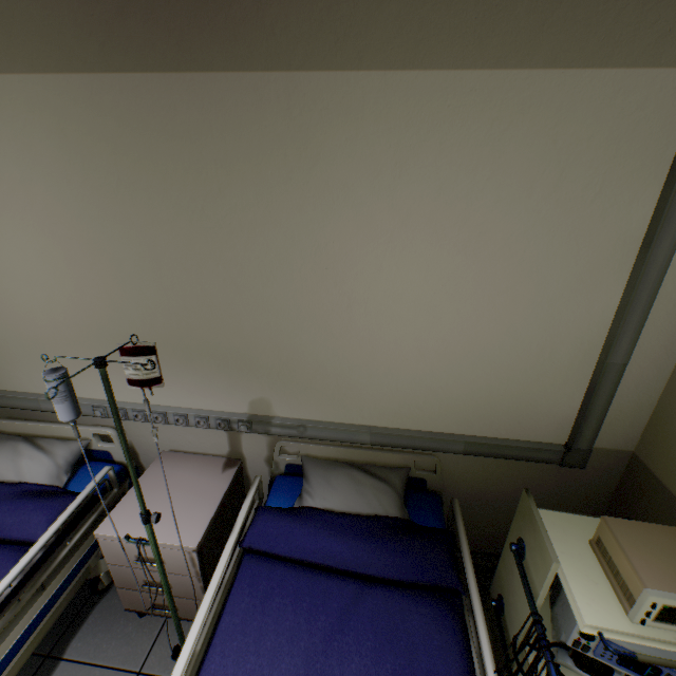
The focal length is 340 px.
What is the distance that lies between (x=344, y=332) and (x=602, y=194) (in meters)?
1.18

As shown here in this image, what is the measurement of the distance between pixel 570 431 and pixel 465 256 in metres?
1.09

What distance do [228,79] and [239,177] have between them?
0.34 metres

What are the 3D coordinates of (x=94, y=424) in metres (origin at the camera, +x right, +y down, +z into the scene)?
(-1.54, 0.54, 2.13)

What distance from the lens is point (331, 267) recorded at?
1.55 m

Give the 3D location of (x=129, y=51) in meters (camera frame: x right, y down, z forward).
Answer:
(-0.81, -1.11, 1.31)

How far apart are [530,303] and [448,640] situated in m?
1.39

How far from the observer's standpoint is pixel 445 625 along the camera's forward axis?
1.32 metres

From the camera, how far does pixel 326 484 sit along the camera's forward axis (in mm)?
1763

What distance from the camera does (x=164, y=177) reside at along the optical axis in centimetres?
148

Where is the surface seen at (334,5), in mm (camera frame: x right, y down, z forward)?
(-13, -1162, 1183)

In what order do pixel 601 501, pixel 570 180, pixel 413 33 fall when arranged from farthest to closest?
pixel 601 501 → pixel 570 180 → pixel 413 33

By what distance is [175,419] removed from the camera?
6.42 ft

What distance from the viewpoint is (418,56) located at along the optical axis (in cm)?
121

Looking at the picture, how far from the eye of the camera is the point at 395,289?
5.11 feet

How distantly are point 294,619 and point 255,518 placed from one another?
470 millimetres

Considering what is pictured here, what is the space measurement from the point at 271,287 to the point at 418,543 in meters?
1.37

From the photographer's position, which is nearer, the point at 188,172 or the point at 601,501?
the point at 188,172

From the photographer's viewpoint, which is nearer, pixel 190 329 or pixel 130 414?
pixel 190 329

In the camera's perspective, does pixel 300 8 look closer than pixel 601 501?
Yes

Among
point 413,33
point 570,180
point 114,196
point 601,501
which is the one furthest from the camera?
point 601,501

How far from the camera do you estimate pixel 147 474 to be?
75.5 inches

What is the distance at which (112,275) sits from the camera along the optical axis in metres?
1.70
